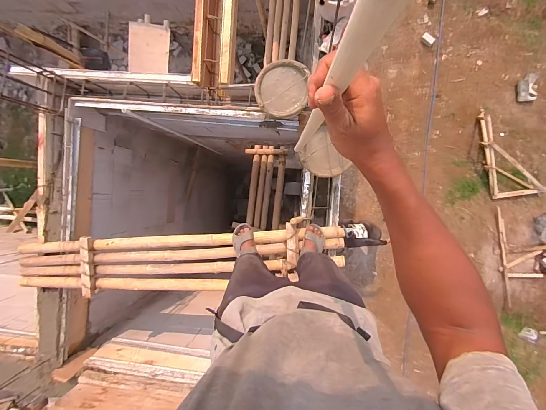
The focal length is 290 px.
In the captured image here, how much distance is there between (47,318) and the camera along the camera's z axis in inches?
61.70

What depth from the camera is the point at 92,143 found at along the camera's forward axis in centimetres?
172.2

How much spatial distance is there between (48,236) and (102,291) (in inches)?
20.16

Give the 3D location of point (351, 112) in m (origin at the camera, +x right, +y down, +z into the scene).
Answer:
(0.075, -0.088, 0.278)

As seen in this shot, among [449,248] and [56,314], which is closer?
[449,248]

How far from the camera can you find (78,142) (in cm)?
160.0

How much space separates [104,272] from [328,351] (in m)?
1.478

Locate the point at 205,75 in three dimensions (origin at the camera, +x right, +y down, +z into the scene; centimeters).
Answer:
(-34.3, -65.9, 147.9)

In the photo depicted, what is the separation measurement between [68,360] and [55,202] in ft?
2.924

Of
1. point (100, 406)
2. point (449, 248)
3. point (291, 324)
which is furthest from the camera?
point (100, 406)

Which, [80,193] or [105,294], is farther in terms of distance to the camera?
[105,294]

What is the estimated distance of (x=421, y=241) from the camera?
32.0 centimetres

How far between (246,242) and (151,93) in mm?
1040

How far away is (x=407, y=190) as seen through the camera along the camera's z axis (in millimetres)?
306

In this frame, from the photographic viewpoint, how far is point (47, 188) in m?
1.561

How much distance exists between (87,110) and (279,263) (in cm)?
138.9

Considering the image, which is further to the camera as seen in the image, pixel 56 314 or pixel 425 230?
pixel 56 314

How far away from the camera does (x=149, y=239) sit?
4.836ft

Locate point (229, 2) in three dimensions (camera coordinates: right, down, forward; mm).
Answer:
(-214, -998, 1429)

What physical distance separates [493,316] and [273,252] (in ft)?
3.639

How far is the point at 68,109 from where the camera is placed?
1558 mm

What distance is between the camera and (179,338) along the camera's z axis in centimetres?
192.4

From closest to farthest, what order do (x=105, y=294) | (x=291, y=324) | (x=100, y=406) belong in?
(x=291, y=324) → (x=100, y=406) → (x=105, y=294)
